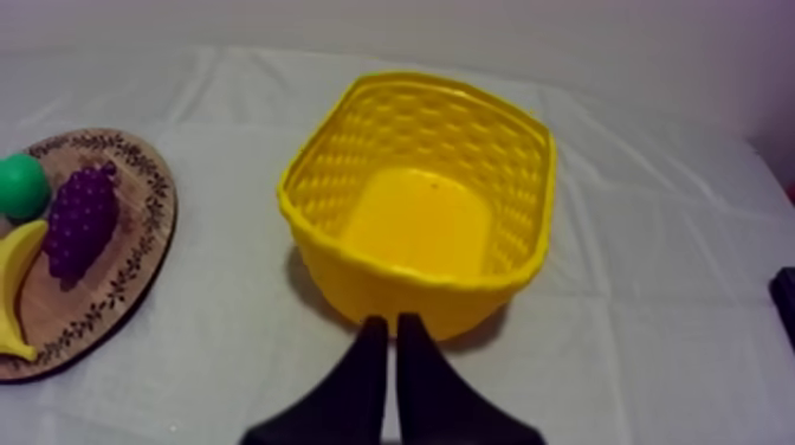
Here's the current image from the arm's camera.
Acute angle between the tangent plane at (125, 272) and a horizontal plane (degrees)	7°
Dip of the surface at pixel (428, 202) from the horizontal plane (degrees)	0°
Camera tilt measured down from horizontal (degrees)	48°
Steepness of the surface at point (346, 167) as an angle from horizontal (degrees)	75°
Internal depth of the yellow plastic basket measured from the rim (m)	0.102 metres
